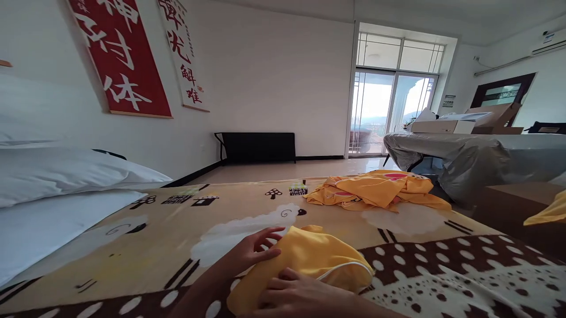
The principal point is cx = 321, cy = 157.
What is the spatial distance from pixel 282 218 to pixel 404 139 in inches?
54.72

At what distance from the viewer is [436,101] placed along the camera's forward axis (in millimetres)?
2881

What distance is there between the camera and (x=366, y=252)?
1.307 feet

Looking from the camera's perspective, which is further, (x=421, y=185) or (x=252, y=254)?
(x=421, y=185)

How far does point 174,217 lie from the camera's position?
573mm

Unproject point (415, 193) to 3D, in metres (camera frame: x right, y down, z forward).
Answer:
(0.447, 0.227, 0.673)

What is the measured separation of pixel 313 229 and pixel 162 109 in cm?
192.4

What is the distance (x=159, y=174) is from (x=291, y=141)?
1.687 meters

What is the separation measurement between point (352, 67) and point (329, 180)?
2.474m

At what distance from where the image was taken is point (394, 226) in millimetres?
509

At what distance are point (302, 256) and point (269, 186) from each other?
0.634 metres

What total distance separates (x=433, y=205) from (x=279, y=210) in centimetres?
67.8

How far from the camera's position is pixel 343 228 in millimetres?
497

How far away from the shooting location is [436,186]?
173.5 centimetres

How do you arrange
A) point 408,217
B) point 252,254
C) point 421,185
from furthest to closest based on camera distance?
point 421,185 → point 408,217 → point 252,254

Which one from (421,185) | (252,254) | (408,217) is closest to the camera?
(252,254)

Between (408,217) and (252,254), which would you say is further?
(408,217)

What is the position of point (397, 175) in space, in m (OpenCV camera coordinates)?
(0.404, 0.126, 0.749)

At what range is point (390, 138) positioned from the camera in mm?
1600

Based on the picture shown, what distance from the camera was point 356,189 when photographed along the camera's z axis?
66.8 centimetres

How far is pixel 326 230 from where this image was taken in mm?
489

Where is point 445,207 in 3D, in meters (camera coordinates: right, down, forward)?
(0.539, 0.283, 0.616)
